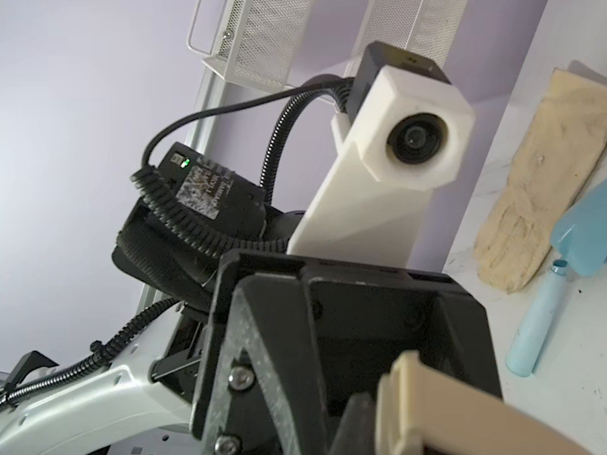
### the depth at the spot at (x=380, y=147)?
roughly 5 in

### So how far away from us is the spot at (x=31, y=404) in this picture?
roughly 15 in

### closest to cam between the spot at (x=405, y=347) and the spot at (x=461, y=51)?
the spot at (x=405, y=347)

### Does the spot at (x=162, y=446) sit beyond the 40 in mark from the camera? (Y/N)
N

